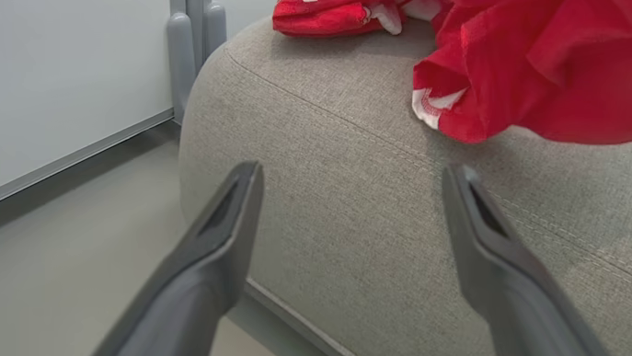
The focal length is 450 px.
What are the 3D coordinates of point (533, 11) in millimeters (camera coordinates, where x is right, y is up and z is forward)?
(118, 91, 230)

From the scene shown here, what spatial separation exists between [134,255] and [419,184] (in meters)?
0.447

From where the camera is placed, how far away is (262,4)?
0.802m

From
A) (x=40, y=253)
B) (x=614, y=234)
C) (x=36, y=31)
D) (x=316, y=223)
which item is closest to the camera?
(x=614, y=234)

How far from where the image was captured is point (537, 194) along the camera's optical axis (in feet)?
0.981

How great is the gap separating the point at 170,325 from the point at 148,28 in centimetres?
65.4

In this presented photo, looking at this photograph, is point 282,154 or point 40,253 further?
point 40,253

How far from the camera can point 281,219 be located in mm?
390

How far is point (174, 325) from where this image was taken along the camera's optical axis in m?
0.068

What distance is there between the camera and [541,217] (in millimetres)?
293

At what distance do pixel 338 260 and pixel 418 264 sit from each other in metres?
0.071

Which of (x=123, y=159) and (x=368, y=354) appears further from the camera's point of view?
(x=123, y=159)

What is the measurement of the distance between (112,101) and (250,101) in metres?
0.359

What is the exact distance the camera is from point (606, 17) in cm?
19.0

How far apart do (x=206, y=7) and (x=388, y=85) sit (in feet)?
1.479

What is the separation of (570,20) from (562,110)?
58 mm

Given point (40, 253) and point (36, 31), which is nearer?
point (36, 31)

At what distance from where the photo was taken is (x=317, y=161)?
13.95 inches

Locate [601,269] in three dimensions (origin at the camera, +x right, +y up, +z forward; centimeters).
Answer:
(18.4, -5.9, 27.7)

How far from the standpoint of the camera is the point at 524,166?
31.0 centimetres

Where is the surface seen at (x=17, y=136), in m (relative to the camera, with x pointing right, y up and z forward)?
(-0.367, 0.052, 0.560)

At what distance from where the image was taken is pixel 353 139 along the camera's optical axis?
34.3cm

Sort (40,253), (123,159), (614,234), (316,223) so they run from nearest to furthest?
1. (614,234)
2. (316,223)
3. (40,253)
4. (123,159)
